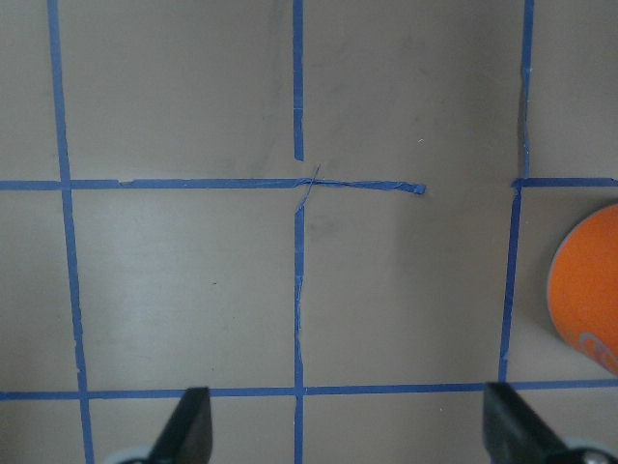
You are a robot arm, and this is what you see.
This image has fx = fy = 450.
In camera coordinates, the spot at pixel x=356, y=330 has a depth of 0.503 m.
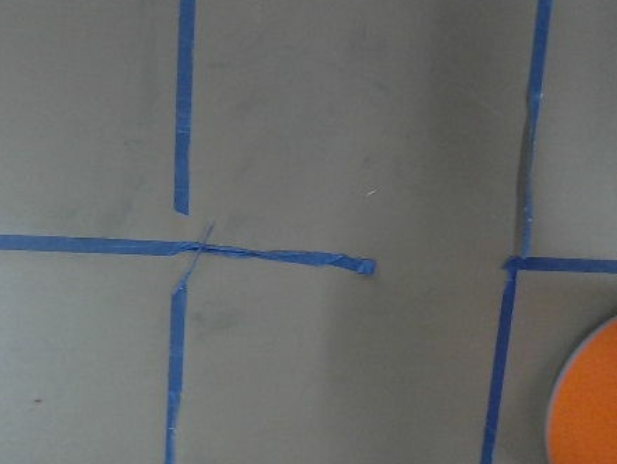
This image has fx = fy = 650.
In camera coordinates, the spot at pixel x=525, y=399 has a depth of 0.491 m.
